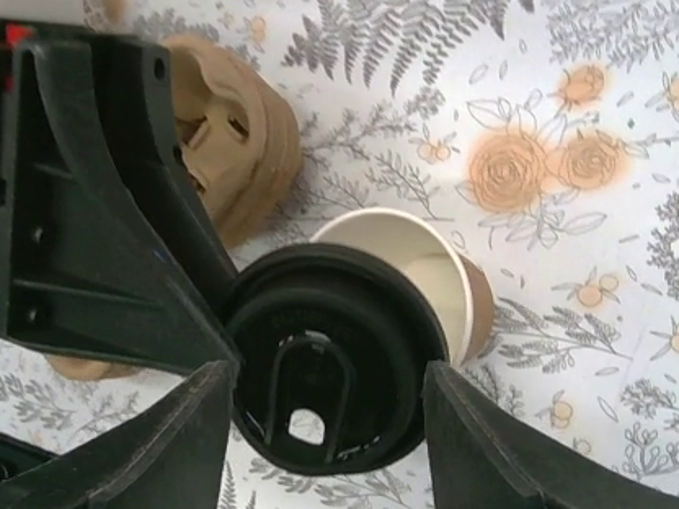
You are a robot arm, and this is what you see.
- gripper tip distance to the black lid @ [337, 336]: 6 cm.
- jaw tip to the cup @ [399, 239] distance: 15 cm.
